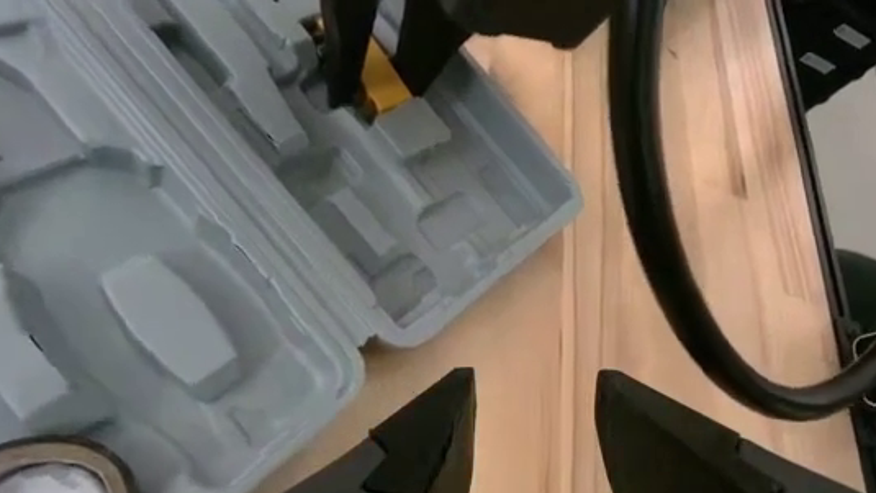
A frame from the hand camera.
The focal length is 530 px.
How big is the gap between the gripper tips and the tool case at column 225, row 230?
About 12.7cm
